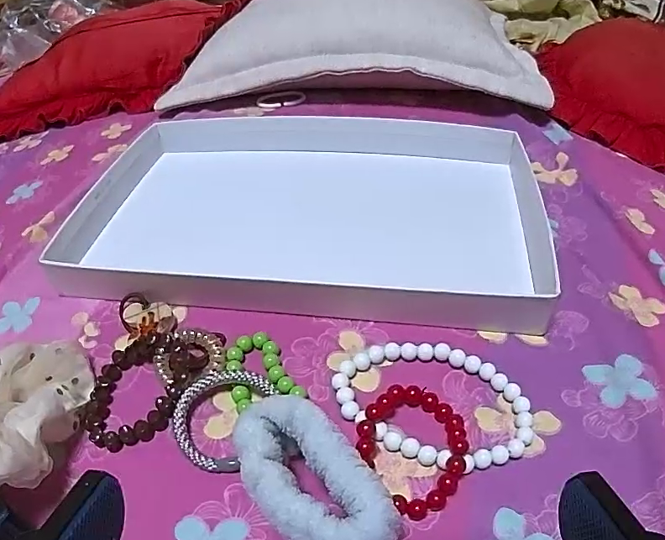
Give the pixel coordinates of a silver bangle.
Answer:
(204, 415)

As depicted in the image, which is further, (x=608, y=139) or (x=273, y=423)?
(x=608, y=139)

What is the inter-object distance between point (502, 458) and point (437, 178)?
0.905 feet

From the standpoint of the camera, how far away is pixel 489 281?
32.8 centimetres

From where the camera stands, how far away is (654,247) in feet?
1.14

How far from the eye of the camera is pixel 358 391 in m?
0.27

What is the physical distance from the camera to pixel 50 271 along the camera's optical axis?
32.5 centimetres

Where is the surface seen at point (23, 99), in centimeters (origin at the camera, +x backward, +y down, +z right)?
(-57.8, -24.0, -40.9)

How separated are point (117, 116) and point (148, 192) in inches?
7.95

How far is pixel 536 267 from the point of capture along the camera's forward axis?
1.054 ft

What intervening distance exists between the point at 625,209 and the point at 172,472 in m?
0.40

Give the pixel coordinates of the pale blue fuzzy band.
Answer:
(320, 490)

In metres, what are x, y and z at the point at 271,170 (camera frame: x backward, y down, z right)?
(-0.466, -0.091, -0.055)

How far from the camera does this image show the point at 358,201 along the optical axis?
41.4cm

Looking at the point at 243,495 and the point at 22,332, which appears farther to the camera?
the point at 22,332

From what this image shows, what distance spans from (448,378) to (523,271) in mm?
113

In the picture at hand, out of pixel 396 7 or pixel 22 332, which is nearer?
pixel 22 332

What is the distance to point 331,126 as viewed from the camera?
44.8cm

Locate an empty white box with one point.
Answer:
[536,237]

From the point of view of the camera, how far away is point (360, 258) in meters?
0.35
